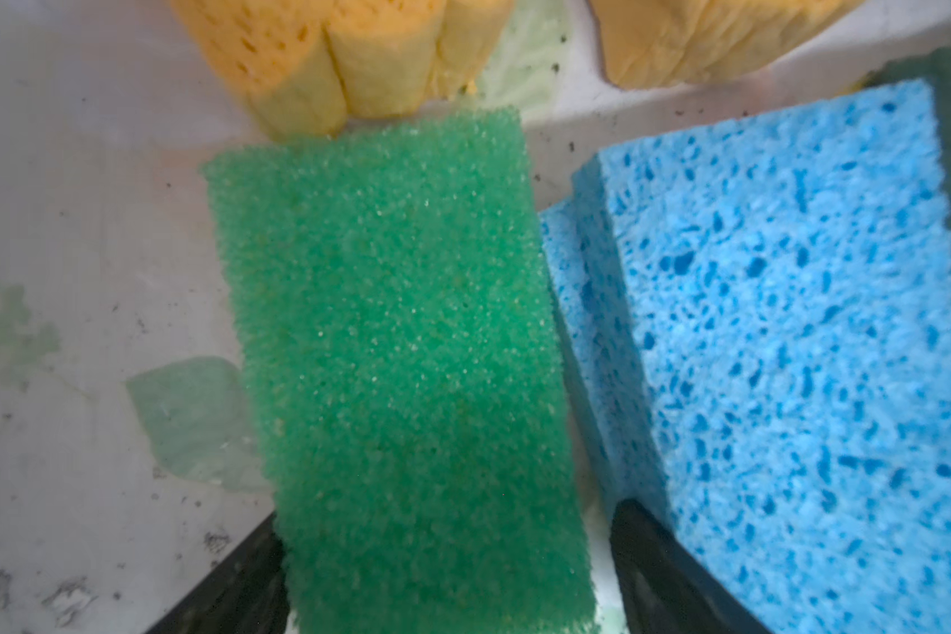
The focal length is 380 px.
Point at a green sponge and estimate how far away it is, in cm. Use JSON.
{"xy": [379, 236], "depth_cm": 7.8}
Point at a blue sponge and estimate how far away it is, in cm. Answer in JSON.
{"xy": [750, 245], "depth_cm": 7.9}
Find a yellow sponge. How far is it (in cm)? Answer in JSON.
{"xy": [676, 37], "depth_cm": 8.5}
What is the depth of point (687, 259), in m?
0.08
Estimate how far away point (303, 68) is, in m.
0.07
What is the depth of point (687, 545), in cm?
7.8
